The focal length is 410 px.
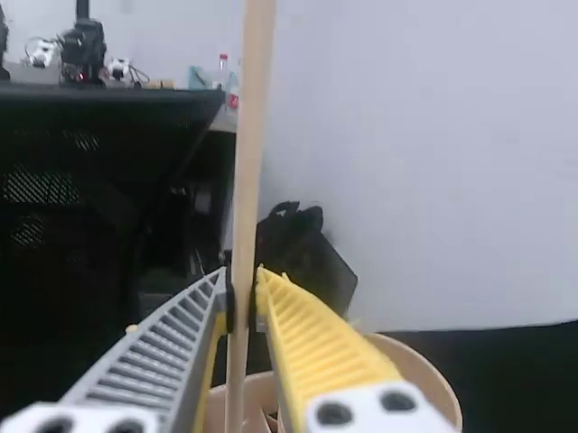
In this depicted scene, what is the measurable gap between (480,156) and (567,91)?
132 millimetres

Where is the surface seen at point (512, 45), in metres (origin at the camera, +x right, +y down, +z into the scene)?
(0.309, -0.219, 0.545)

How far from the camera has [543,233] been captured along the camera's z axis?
0.527 meters

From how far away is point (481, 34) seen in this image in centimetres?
57.8

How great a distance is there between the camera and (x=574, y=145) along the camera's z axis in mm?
491

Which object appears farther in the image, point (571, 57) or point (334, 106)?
point (334, 106)

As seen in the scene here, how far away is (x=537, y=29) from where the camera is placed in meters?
0.519

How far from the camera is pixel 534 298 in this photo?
54.0cm

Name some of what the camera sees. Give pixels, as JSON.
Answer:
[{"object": "chopstick", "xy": [252, 135]}]

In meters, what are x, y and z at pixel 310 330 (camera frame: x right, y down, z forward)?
(0.008, 0.030, 0.101)

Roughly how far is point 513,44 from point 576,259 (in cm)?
28.7

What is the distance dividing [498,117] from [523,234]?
16.2 cm

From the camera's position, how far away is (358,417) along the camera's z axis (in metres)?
0.071

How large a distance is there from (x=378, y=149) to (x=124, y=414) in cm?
72.8

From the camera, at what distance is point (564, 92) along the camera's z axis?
49.6 cm

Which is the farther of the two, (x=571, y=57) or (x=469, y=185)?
(x=469, y=185)

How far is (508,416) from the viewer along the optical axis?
464mm

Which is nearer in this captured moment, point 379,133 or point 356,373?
point 356,373
